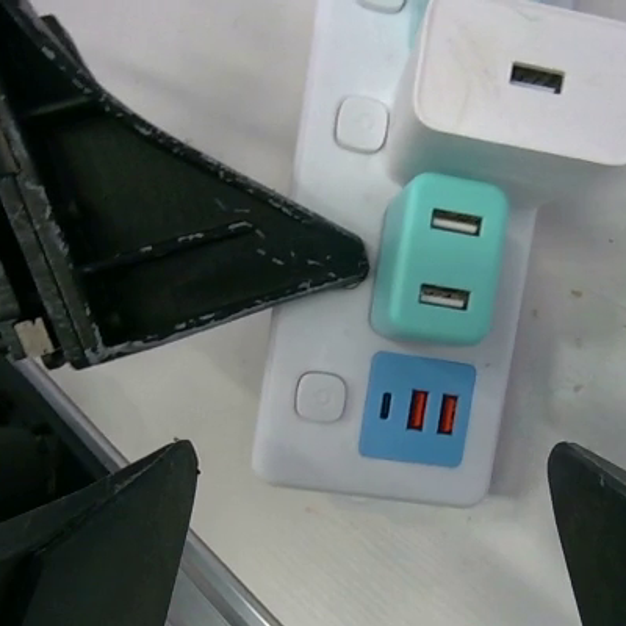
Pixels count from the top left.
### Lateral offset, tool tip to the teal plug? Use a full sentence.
The lateral offset of the teal plug from the gripper fingertips is 1.7 cm right.

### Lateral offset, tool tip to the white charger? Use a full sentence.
The lateral offset of the white charger from the gripper fingertips is 3.5 cm right.

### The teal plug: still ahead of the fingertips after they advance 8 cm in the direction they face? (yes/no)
No

